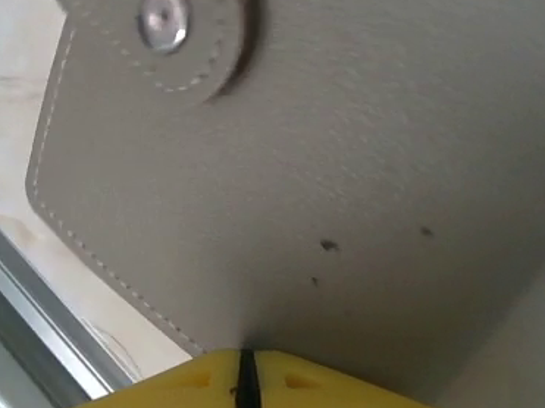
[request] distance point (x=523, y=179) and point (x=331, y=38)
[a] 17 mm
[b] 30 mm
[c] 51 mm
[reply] b
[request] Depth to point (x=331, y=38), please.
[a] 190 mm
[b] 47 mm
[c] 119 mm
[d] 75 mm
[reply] d
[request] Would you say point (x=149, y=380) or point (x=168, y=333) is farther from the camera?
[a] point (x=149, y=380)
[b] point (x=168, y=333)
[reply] b
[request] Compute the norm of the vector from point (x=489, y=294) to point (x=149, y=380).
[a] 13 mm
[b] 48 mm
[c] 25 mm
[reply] b
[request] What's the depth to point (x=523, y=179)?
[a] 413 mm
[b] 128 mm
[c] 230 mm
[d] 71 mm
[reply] d
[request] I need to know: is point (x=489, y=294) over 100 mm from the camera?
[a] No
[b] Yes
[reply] a
